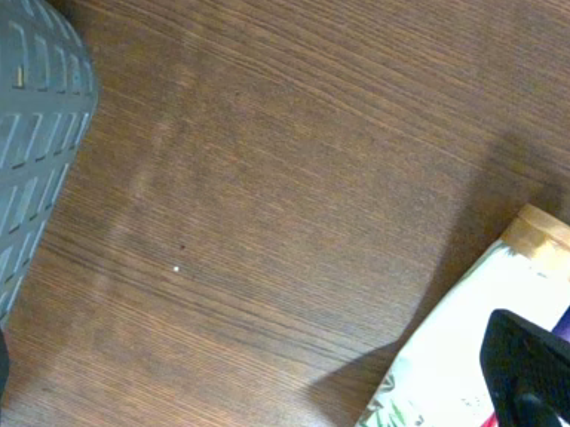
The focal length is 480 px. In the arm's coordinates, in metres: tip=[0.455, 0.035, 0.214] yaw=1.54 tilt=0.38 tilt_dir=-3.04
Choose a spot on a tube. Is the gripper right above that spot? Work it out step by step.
Tube: pixel (524, 279)
Going straight down, the gripper lands at: (264, 195)
Offset right in the picture ≈ 0.147 m
Offset up in the picture ≈ -0.040 m
Picture right, in the arm's axes = (cos(yaw), sin(yaw)) = (cos(1.54), sin(1.54)) = (0.031, 1.000)
Picture up, in the arm's axes = (-sin(yaw), cos(yaw)) = (-1.000, 0.031)
Move = offset right × picture right + offset up × picture up = 0.147 × (0.031, 1.000) + (-0.040) × (-1.000, 0.031) = (0.045, 0.146) m
New position = tip + move = (0.455, 0.035) + (0.045, 0.146) = (0.500, 0.181) m
Distance to move = √(0.045² + 0.146²) = 0.153 m
Lined up (within 0.02 m)? 0.153 ≥ 0.02, so no
